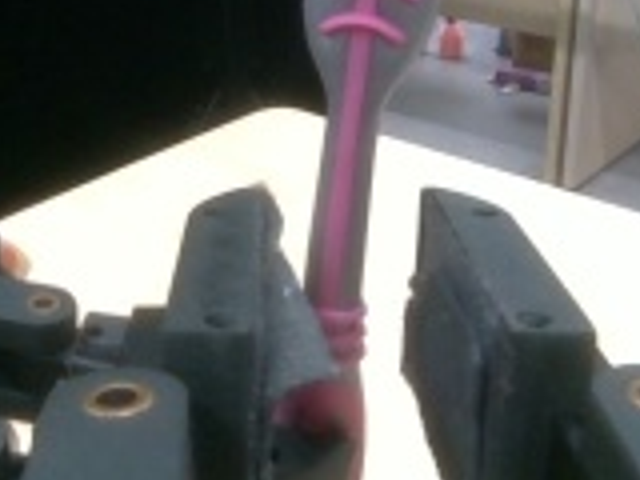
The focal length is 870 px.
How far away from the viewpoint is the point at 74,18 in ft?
4.433

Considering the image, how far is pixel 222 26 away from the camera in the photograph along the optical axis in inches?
59.12

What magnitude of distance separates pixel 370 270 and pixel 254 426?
1.260ft

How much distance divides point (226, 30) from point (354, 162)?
146.0 centimetres

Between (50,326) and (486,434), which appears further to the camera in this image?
(50,326)

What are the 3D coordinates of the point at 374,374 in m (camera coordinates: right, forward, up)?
(0.023, 0.387, -0.058)

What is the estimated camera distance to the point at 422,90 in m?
2.352

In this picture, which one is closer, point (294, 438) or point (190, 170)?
point (294, 438)

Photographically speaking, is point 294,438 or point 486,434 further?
point 294,438

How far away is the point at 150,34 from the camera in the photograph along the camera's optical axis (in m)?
1.471

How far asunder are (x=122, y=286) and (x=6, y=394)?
31.8 cm

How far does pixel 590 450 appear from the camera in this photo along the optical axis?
71 millimetres

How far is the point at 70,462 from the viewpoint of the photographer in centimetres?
6.2

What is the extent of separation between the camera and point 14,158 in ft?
4.406

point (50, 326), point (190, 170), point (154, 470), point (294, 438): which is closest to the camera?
point (154, 470)

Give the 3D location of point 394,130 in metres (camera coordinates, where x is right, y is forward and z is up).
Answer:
(0.178, 2.151, 0.273)

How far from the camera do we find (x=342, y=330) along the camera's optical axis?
9.7cm

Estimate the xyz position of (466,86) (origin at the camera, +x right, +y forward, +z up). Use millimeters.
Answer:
(390, 2367, 419)

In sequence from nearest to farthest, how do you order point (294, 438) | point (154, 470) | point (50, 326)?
point (154, 470) < point (294, 438) < point (50, 326)

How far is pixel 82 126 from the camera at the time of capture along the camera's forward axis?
1428 millimetres

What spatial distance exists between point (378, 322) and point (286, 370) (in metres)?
0.342

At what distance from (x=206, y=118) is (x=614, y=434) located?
1575 millimetres

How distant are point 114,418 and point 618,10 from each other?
1.665m
